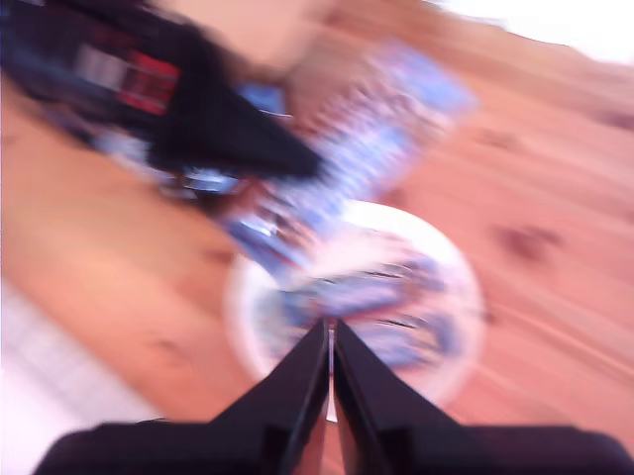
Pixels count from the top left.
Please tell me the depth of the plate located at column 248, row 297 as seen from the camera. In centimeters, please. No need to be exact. Estimated at 38 centimetres.
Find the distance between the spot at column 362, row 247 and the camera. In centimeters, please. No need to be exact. 42 centimetres or so.
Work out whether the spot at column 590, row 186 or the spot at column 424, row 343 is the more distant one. The spot at column 590, row 186 is deeper.
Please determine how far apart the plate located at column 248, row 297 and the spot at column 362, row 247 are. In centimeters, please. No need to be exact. I'd say 12 centimetres.
